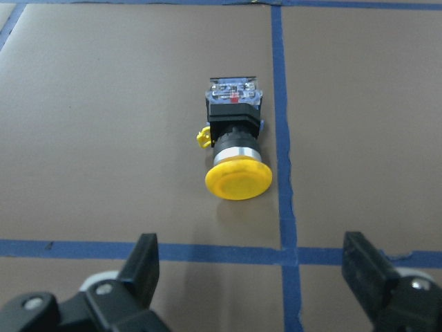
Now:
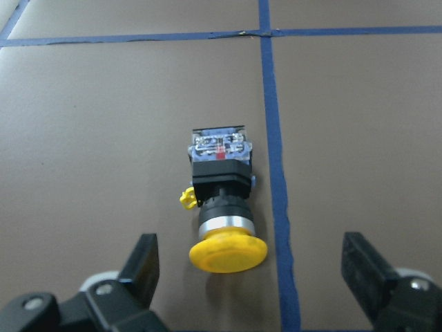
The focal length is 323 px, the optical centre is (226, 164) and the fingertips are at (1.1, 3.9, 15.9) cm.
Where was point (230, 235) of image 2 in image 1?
[243, 160]
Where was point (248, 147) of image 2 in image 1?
[259, 94]
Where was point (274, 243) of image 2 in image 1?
[277, 179]
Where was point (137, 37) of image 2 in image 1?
[156, 0]
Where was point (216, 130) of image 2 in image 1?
[231, 79]
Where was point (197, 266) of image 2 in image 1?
[211, 190]
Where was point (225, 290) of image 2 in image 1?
[233, 214]
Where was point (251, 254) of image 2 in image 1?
[258, 178]
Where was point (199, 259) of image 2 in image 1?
[214, 181]
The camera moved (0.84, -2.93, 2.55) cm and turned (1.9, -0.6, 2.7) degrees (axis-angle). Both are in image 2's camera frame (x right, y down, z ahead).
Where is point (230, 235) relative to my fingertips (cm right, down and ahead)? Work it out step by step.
Match in image 1: (243, 160)
Lens distortion: small
With the camera's turn undone = (243, 160) rotated by (-1.9, 0.6, -2.7) degrees = (246, 170)
Disparity in y = 170 - 235 = -65 px
Pixels from centre = 170 - 164 = 6 px
Depth = (focal length × move down - pixels from centre × move ahead) / disparity = (323 × (-2.93) - 6 × 2.55) / (-65) = (-946.39 - 15.3) / (-65) = -961.69 / (-65) = 14.8 cm
Right of the camera = (x - centre x) × depth / focal length = (230 - 226) × 14.8 / 323 = 0.2 cm
Down from the camera = (y - centre y) × depth / focal length = (235 - 164) × 14.8 / 323 = 3.3 cm
From the fingertips = (right, down, depth) - fingertips = (0.2, 3.3, 14.8) - (1.1, 3.9, 15.9) = (-0.9, -0.6, -1.1) cm
Between the fingers? yes
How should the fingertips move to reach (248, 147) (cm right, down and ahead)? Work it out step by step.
Match in image 1: (259, 94)
Lens distortion: small
With the camera's turn undone = (259, 94) rotated by (-1.9, 0.6, -2.7) degrees = (259, 104)
Disparity in y = 104 - 147 = -43 px
Pixels from centre = 104 - 164 = -60 px
Depth = (focal length × move down - pixels from centre × move ahead) / disparity = (323 × (-2.93) - (-60) × 2.55) / (-43) = (-946.39 - (-153)) / (-43) = -793.39 / (-43) = 18.5 cm
Right of the camera = (x - centre x) × depth / focal length = (248 - 226) × 18.5 / 323 = 1.3 cm
Down from the camera = (y - centre y) × depth / focal length = (147 - 164) × 18.5 / 323 = -1.0 cm
From the fingertips = (right, down, depth) - fingertips = (1.3, -1.0, 18.5) - (1.1, 3.9, 15.9) = (0.2, -4.9, 2.6) cm
Between the fingers? no
